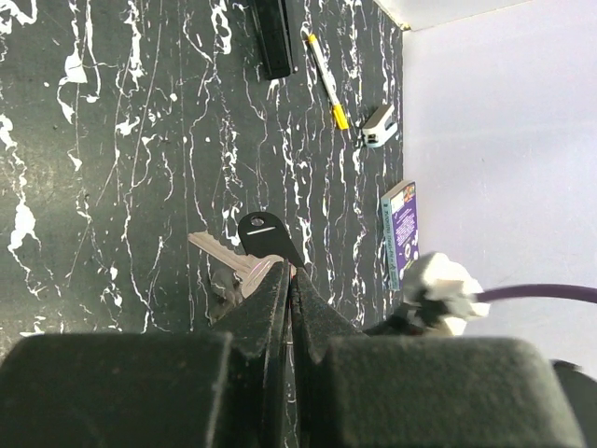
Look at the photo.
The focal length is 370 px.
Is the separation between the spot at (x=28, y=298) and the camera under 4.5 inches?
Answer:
no
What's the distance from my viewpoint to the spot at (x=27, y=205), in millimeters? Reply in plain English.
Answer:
The z-distance from the camera to the spot at (x=27, y=205) is 225 millimeters.
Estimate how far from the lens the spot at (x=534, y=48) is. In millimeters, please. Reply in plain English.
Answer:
In this image, the depth of the spot at (x=534, y=48) is roughly 680 millimeters.
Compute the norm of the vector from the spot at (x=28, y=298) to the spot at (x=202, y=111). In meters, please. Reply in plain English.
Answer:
The spot at (x=202, y=111) lies at a distance from the spot at (x=28, y=298) of about 0.206 meters.
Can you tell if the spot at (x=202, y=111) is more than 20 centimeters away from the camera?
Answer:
yes
